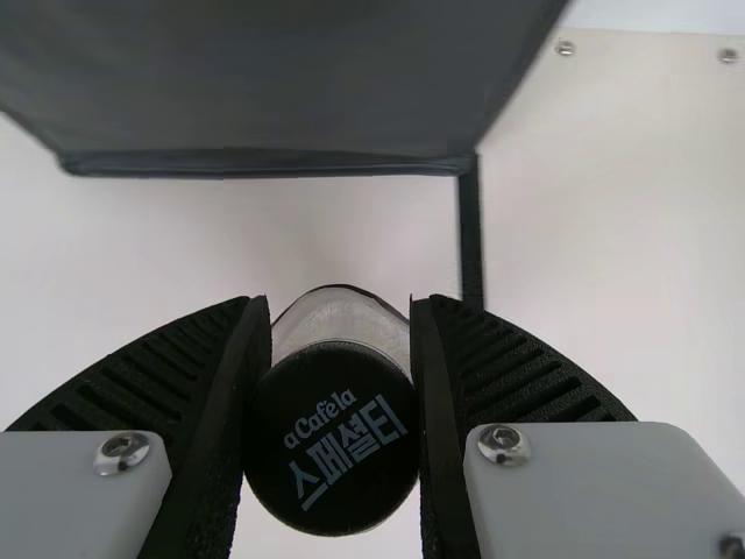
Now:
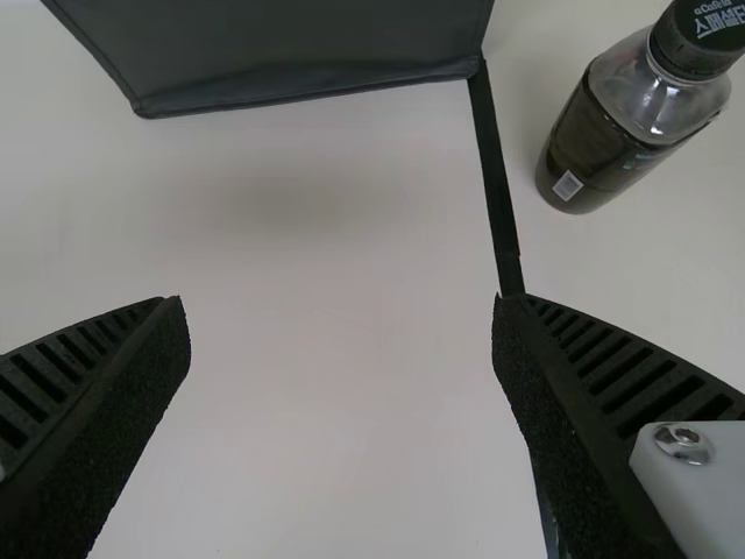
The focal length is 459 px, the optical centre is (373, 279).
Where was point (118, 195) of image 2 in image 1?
[33, 267]
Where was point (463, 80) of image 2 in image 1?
[454, 178]
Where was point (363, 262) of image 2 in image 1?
hidden
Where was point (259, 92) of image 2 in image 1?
[215, 165]
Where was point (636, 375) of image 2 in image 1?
on the gripper
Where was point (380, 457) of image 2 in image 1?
out of view
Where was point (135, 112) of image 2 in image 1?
[61, 168]
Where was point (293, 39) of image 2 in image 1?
[259, 128]
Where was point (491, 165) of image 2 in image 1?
[472, 283]
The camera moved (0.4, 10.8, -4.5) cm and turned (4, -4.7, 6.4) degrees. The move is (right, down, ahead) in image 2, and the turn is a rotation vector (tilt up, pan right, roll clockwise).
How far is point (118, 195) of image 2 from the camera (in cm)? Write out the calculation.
In image 1: (33, 267)
Lens distortion: small
Corrected for the turn = (33, 267) rotated by (-4, 4.7, -6.4) degrees = (89, 333)
Disparity in y = 333 − 195 = 138 px
Pixels from centre = 333 − 279 = 54 px
Depth = (focal length × move down − pixels from centre × move ahead) / disparity = (459 × 10.8 − 54 × (-4.5)) / 138 = (4957.2 − (-243)) / 138 = 5200.2 / 138 = 37.7 cm
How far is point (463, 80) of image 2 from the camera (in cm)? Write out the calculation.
In image 1: (454, 178)
Lens distortion: small
Corrected for the turn = (454, 178) rotated by (-4, 4.7, -6.4) degrees = (482, 199)
Disparity in y = 199 − 80 = 119 px
Pixels from centre = 199 − 279 = -80 px
Depth = (focal length × move down − pixels from centre × move ahead) / disparity = (459 × 10.8 − (-80) × (-4.5)) / 119 = (4957.2 − 360) / 119 = 4597.2 / 119 = 38.6 cm
